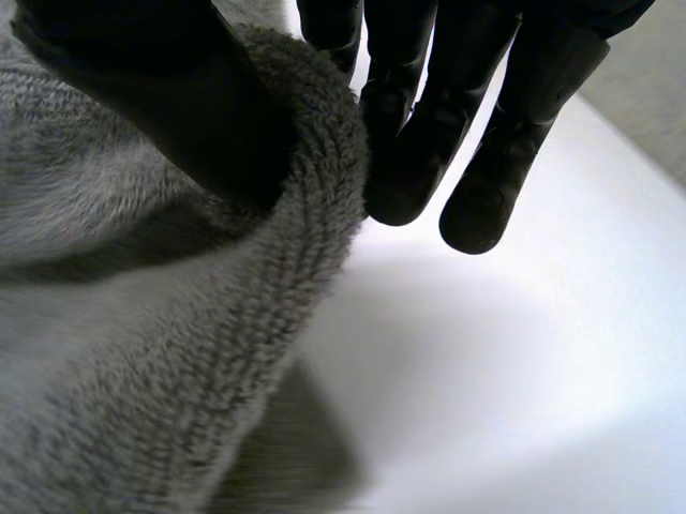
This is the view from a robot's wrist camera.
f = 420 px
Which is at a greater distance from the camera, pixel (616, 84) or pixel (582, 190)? pixel (616, 84)
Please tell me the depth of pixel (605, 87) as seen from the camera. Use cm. 58.2 cm
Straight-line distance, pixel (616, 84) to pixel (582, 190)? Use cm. 22.8 cm
